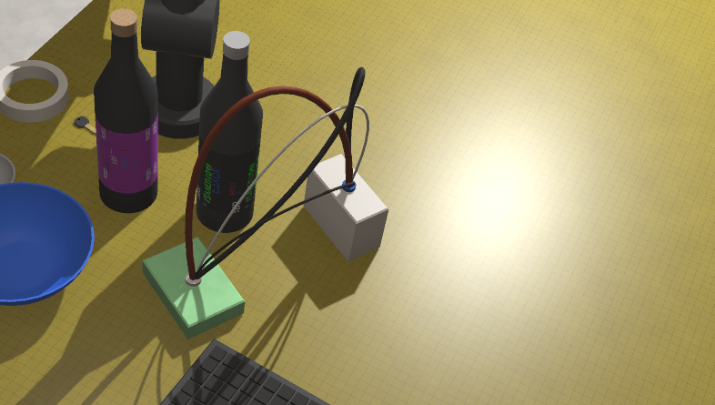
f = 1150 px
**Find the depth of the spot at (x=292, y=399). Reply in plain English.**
Seen from the camera, the spot at (x=292, y=399) lies at a depth of 4.4ft.

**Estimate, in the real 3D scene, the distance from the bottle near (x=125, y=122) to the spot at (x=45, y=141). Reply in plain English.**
The distance from the bottle near (x=125, y=122) to the spot at (x=45, y=141) is 0.8ft.

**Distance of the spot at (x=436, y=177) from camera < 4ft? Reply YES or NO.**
NO

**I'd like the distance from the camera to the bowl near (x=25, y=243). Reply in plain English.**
The range from the camera to the bowl near (x=25, y=243) is 4.7ft.

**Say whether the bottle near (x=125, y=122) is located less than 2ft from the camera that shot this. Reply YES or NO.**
NO

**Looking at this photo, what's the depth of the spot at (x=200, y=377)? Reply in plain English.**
Measured from the camera, the spot at (x=200, y=377) is 4.4ft away.

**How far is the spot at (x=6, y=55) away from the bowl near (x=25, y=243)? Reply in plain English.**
The distance from the spot at (x=6, y=55) to the bowl near (x=25, y=243) is 4.2ft.

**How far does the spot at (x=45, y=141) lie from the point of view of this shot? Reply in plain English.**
The depth of the spot at (x=45, y=141) is 5.1ft.

